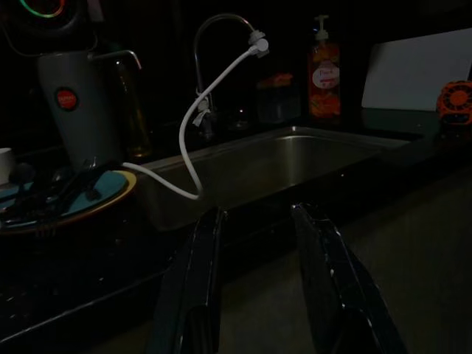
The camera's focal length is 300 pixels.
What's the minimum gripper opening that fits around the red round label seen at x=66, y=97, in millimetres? 37 millimetres
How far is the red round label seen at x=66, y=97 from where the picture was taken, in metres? 0.575 metres
